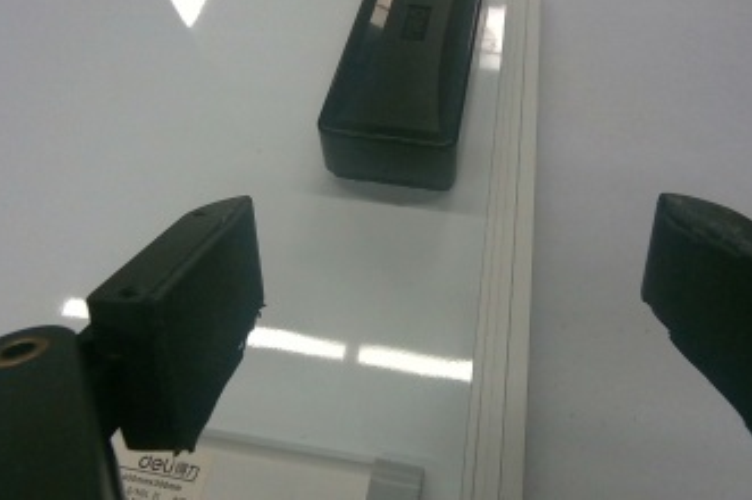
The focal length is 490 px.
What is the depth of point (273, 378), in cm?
15.6
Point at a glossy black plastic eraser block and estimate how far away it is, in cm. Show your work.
Location: (389, 121)
Edge pixels: (344, 55), (468, 74)
Size in the image = √((468 - 344)² + (74 - 55)²) = 125 px
True size ≈ 4.8 cm
Depth = focal length × true size / size in the image = 490 × 4.8 / 125 = 18.8 cm
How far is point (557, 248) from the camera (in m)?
0.184
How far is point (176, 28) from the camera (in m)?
0.245
